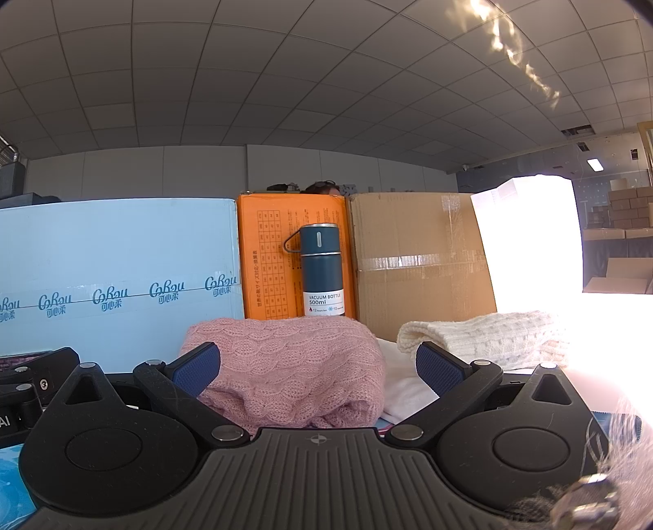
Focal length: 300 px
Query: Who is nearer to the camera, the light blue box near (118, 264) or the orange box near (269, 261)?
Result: the light blue box
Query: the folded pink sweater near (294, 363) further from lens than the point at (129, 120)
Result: no
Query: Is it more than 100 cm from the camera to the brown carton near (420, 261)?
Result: no
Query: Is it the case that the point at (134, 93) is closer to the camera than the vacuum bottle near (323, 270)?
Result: no
